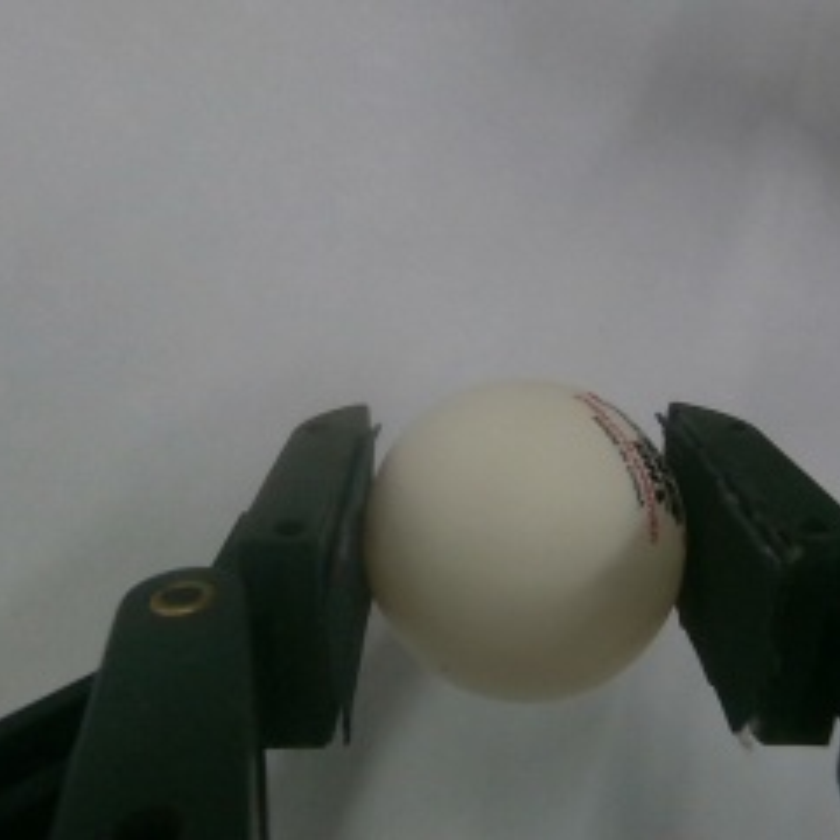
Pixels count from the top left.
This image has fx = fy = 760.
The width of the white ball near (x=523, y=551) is 1.3 in.
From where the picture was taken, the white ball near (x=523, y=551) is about 2.7 in away.
